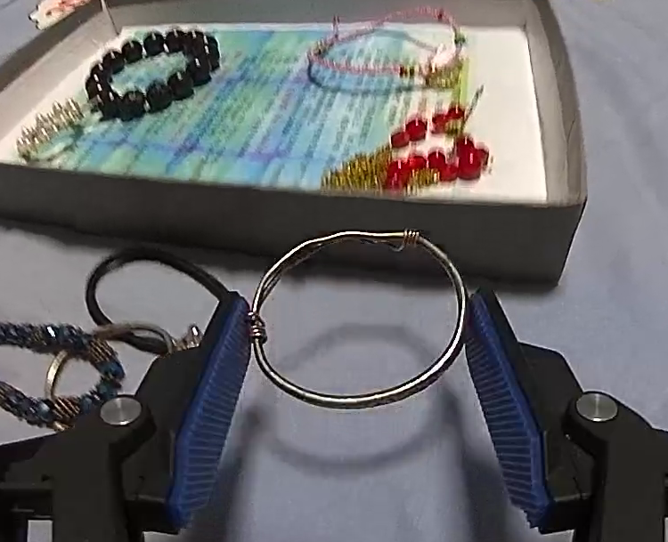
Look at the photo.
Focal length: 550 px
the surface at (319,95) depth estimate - 25.7 cm
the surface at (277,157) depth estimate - 22.8 cm
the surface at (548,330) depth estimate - 15.7 cm
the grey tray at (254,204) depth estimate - 16.8 cm
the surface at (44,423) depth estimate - 15.1 cm
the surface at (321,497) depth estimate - 13.2 cm
